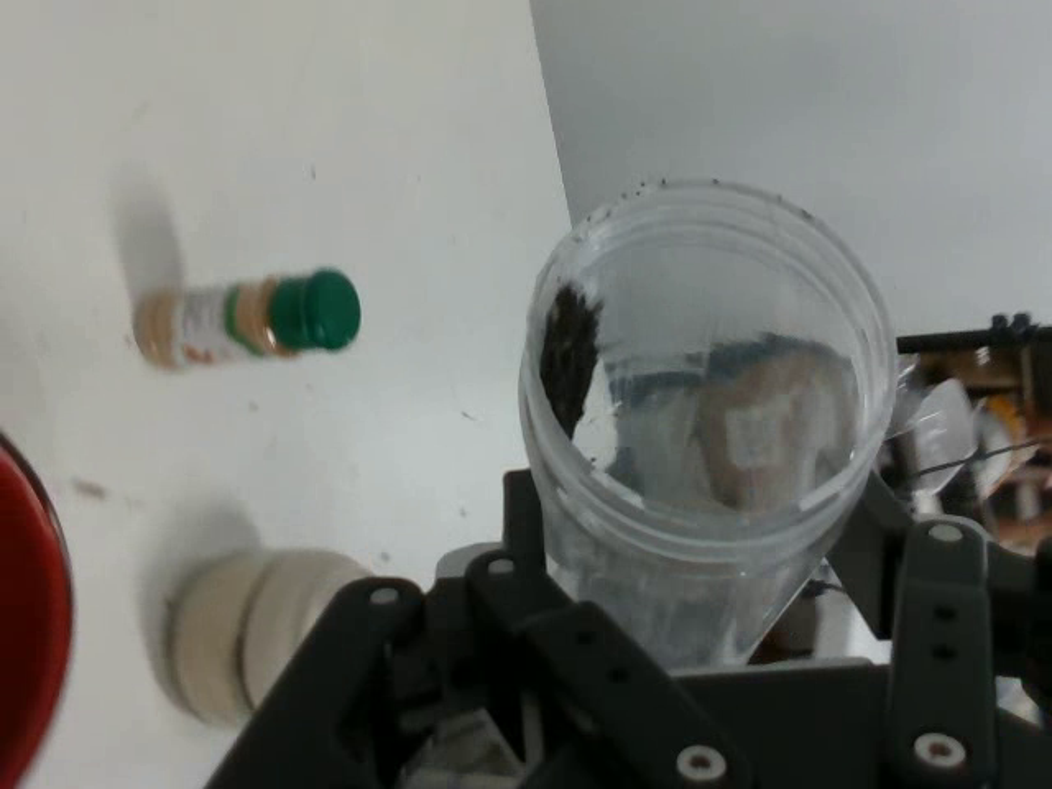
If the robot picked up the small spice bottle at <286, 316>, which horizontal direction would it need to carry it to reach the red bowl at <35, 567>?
left
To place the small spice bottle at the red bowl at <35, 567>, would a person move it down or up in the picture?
down
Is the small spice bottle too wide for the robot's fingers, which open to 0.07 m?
No
